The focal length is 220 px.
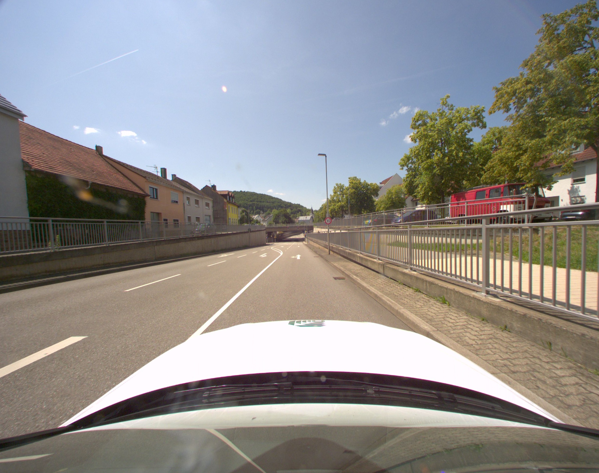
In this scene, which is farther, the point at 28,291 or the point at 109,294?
the point at 28,291

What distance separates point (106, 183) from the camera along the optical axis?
19.1 m

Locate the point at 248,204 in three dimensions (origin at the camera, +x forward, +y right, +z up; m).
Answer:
(43.15, -10.62, 5.75)

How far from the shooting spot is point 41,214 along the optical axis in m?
14.1

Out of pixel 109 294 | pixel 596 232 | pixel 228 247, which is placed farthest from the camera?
pixel 228 247

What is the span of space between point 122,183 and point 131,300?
22.1 metres

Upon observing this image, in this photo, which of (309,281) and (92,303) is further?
(309,281)

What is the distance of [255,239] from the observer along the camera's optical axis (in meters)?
49.9

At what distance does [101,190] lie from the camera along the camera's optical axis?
1887 centimetres

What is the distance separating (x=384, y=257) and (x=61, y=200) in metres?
20.7

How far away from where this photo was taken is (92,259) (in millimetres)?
10517

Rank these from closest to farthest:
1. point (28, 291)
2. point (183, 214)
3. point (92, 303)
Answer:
point (92, 303), point (28, 291), point (183, 214)

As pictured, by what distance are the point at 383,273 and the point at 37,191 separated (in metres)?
20.4

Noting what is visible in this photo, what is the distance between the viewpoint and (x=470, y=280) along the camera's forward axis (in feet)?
13.0

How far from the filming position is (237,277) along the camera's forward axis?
895cm

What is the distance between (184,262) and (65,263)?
20.7ft

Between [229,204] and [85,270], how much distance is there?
5102 centimetres

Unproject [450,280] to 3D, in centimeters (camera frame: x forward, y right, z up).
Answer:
(469, 307, -94)

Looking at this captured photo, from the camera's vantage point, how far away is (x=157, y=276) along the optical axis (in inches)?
373

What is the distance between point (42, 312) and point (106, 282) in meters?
3.70

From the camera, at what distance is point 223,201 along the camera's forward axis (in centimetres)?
5655

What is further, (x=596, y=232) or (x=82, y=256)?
(x=82, y=256)

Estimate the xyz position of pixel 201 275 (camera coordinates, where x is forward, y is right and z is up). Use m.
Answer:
(9.48, -4.33, -1.68)
